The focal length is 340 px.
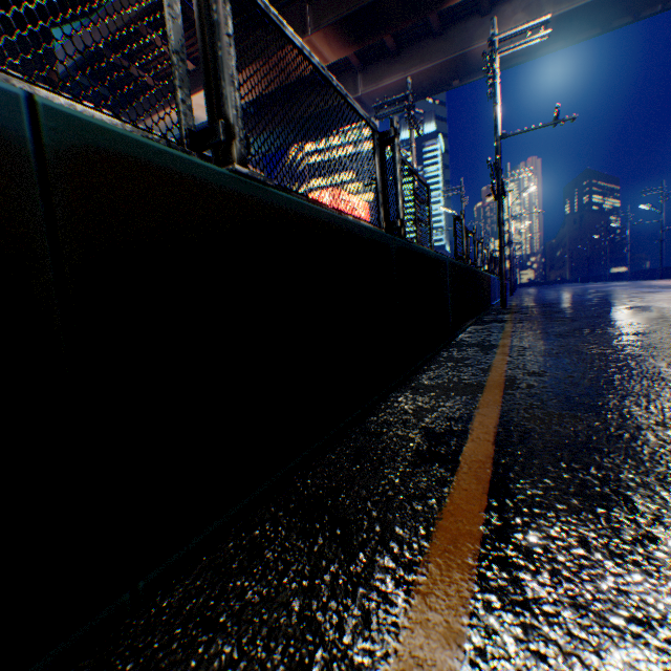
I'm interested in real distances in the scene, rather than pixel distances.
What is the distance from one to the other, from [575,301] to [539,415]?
13136 millimetres

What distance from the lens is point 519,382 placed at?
8.91 ft

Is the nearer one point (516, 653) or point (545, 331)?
point (516, 653)

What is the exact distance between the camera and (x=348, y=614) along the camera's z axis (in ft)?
2.74

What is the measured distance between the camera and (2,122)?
31.0 inches

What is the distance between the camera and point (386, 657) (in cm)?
73

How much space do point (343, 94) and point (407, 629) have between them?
3.50m

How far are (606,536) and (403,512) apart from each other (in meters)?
0.61

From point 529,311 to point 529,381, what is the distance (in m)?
7.96

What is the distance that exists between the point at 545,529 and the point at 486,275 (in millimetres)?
13412

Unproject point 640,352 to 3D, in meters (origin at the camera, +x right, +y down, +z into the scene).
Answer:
(3.05, 0.17, 3.36)

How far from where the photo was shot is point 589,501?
46.5 inches

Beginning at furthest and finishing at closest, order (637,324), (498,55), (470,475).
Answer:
1. (498,55)
2. (637,324)
3. (470,475)

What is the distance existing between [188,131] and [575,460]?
2.23 meters

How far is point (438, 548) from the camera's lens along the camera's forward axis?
1025 millimetres

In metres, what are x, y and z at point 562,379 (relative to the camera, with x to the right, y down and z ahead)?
(1.82, 0.35, 2.70)

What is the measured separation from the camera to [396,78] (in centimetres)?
1853

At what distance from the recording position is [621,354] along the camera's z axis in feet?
11.0

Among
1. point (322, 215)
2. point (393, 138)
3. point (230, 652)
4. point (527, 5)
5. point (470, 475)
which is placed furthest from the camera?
point (527, 5)

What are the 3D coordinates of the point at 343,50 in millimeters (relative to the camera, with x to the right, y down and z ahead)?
(373, -13515, 15930)

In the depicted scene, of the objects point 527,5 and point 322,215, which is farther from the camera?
point 527,5

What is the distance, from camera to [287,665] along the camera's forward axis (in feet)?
2.40

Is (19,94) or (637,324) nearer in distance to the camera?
(19,94)
